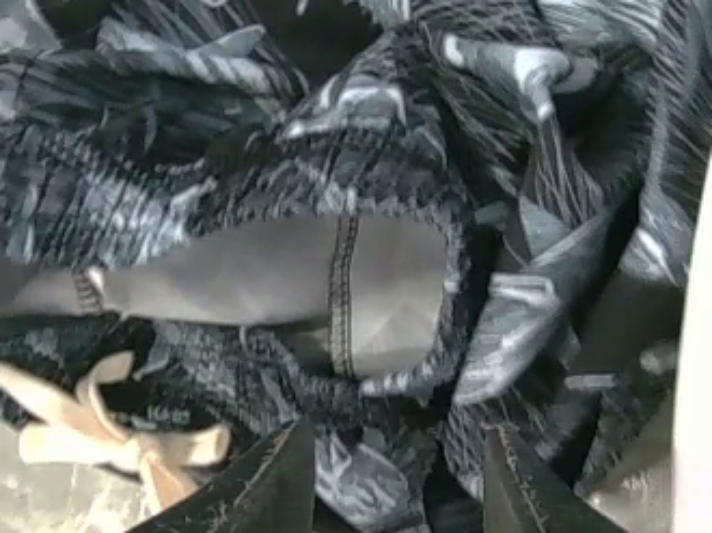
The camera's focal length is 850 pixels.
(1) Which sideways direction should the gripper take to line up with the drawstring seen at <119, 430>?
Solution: Left
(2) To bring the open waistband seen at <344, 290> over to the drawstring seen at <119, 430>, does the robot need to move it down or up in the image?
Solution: Down
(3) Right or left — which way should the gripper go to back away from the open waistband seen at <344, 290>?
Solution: Right
